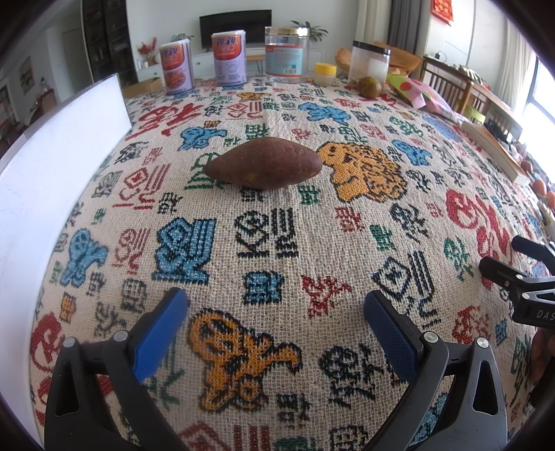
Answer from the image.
- Teleop here, how wide is the sweet potato so I can set the jaws?
- 3.8 cm.
- I want to know how far the patterned tabletop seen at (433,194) is from the camera.
- 16.7 cm.
- Depth reading at the sweet potato?
- 13.9 cm.
